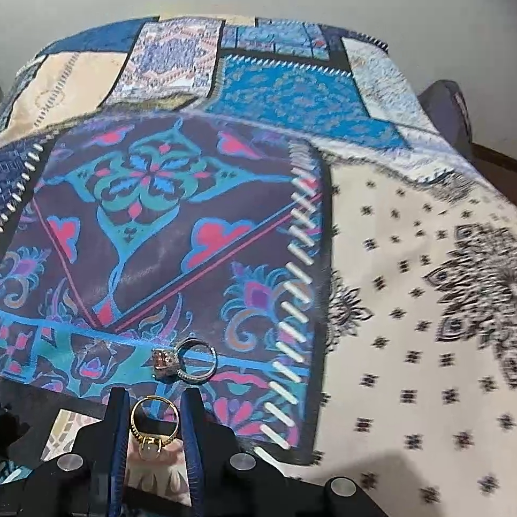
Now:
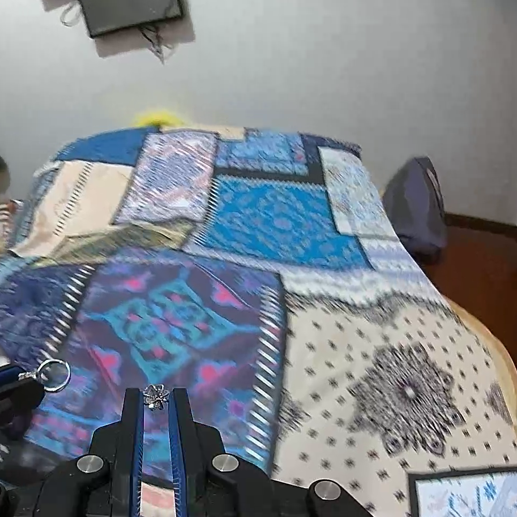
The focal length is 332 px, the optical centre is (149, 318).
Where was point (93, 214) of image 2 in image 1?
[79, 101]
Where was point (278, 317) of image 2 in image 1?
[316, 170]
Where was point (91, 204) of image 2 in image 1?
[78, 91]
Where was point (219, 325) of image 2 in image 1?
[228, 174]
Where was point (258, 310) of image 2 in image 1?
[287, 160]
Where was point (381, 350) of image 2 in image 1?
[463, 228]
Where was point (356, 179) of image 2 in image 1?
[386, 72]
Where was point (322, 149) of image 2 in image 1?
[345, 39]
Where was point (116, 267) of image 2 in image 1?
[89, 126]
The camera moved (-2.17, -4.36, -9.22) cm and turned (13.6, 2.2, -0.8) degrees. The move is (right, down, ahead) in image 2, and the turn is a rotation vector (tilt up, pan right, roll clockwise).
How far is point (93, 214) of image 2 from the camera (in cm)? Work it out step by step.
Match in image 1: (79, 101)
Lens distortion: too large to triangulate
Depth by eye ≈ 60.7 cm
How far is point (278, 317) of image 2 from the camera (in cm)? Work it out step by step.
Match in image 1: (316, 170)
Lens distortion: too large to triangulate
Depth by eye ≈ 26.9 cm
